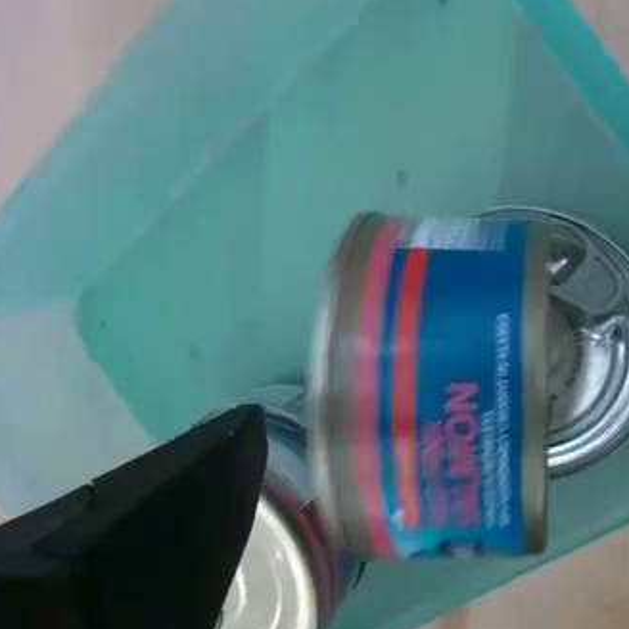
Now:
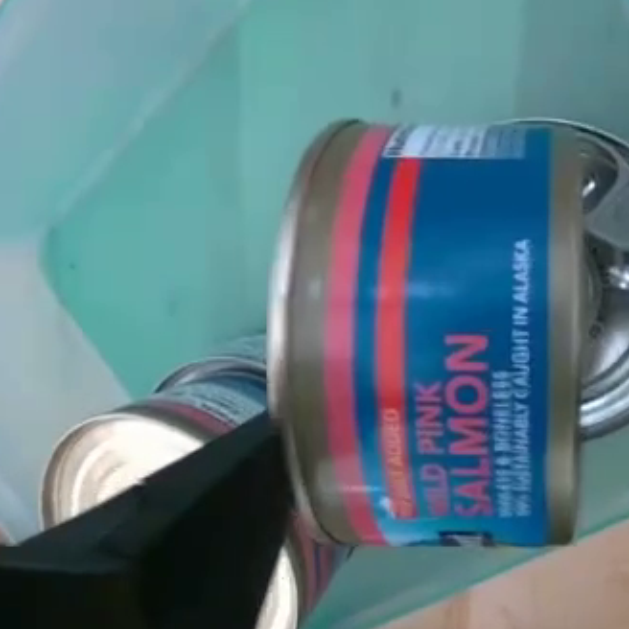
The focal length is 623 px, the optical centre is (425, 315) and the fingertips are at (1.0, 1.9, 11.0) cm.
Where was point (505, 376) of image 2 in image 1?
[492, 414]
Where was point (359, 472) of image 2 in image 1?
[379, 490]
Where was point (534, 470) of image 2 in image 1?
[513, 488]
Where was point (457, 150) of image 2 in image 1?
[454, 242]
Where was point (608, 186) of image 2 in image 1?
[578, 262]
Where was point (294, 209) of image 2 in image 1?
[333, 286]
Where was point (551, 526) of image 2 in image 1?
[527, 535]
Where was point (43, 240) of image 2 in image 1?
[79, 302]
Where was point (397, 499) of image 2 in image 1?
[408, 512]
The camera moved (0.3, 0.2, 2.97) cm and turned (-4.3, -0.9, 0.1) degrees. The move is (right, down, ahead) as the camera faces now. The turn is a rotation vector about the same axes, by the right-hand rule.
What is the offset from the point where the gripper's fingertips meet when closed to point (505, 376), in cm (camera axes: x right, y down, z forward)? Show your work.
Match in image 1: (492, 414)
Lens distortion: small
Without the rotation = (492, 414) rotated by (4.3, 0.9, -0.1) degrees = (501, 367)
Shift in y = 367 - 376 = -9 px, too small to triangulate
Depth by eye ≈ 8.7 cm
Right of the camera = (x - centre x) × depth / focal length = (505 - 425) × 8.7 / 623 = 1.1 cm
Down from the camera = (y - centre y) × depth / focal length = (376 - 315) × 8.7 / 623 = 0.9 cm
Offset = (right, down, depth) - fingertips = (1.1, 0.9, 8.7) - (1.0, 1.9, 11.0) = (0.1, -1.0, -2.3) cm
Would closing now pinch that exact spot? maybe
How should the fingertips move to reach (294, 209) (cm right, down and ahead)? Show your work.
Match in image 1: (333, 286)
Lens distortion: small
Without the rotation = (333, 286) rotated by (4.3, 0.9, -0.1) degrees = (342, 239)
Shift in x = 342 - 294 = 48 px
Pixels from centre = 342 - 425 = -83 px
Depth = (focal length × move right - pixels from centre × move ahead) / shift = (623 × 0.3 - (-83) × 2.97) / 48 = (186.9 - (-246.51)) / 48 = 433.41 / 48 = 9.0 cm
Right of the camera = (x - centre x) × depth / focal length = (294 - 425) × 9.0 / 623 = -1.9 cm
Down from the camera = (y - centre y) × depth / focal length = (209 - 315) × 9.0 / 623 = -1.5 cm
Offset = (right, down, depth) - fingertips = (-1.9, -1.5, 9.0) - (1.0, 1.9, 11.0) = (-2.9, -3.4, -2.0) cm
Would closing now pinch that exact spot? no
